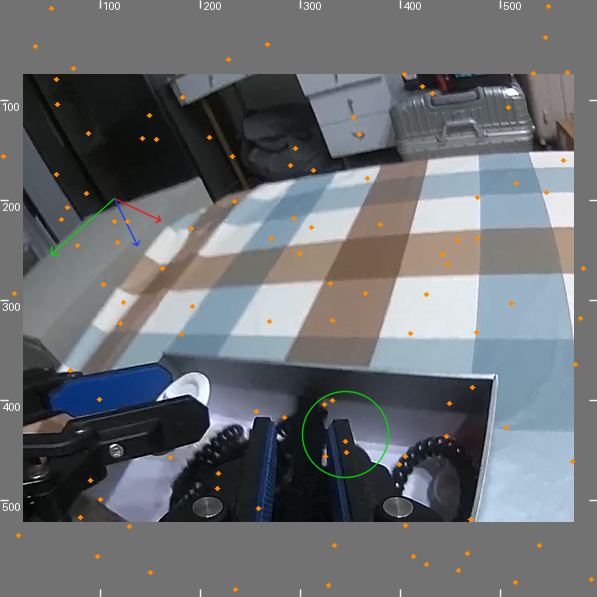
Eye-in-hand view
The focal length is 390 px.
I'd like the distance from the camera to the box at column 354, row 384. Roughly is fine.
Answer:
~164 mm
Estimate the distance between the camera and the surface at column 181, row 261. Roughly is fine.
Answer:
~475 mm
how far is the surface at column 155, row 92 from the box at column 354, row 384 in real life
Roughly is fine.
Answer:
~1939 mm
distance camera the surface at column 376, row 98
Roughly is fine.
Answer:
~1388 mm
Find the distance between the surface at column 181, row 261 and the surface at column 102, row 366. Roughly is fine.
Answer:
~170 mm
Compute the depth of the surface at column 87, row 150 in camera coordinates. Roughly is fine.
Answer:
~2072 mm
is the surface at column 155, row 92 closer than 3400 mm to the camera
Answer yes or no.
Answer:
yes
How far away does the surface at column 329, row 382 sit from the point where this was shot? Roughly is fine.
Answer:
~171 mm
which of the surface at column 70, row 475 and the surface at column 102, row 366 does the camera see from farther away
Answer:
the surface at column 102, row 366
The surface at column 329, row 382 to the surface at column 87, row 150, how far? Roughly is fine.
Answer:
~2516 mm
